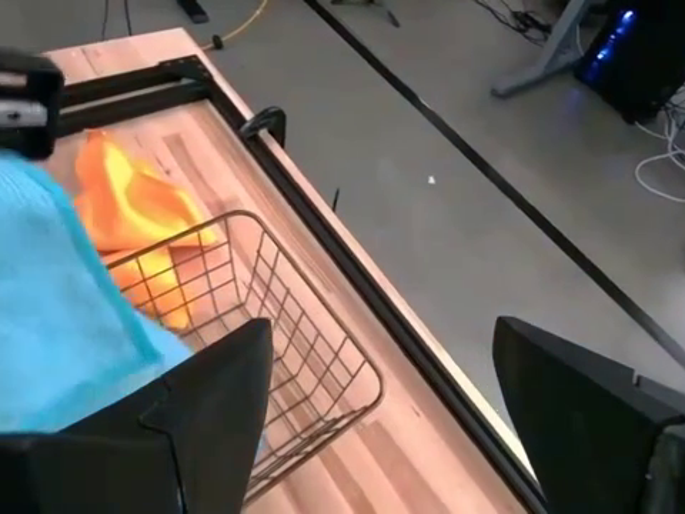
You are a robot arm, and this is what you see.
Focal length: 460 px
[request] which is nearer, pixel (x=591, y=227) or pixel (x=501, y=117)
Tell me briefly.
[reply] Of pixel (x=591, y=227) and pixel (x=501, y=117), the lower depth value goes to pixel (x=591, y=227).
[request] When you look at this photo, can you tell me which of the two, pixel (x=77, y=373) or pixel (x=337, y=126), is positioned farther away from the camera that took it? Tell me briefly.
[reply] Of pixel (x=77, y=373) and pixel (x=337, y=126), the one with the larger depth is pixel (x=337, y=126).
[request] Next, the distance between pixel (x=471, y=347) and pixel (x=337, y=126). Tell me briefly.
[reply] From pixel (x=471, y=347) to pixel (x=337, y=126) it is 1.19 m.
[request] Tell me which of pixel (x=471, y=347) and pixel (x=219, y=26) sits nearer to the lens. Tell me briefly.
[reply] Measured from the camera, the closer of pixel (x=471, y=347) and pixel (x=219, y=26) is pixel (x=471, y=347).
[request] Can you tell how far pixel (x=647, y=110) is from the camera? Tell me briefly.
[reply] Pixel (x=647, y=110) has a depth from the camera of 2.44 m.
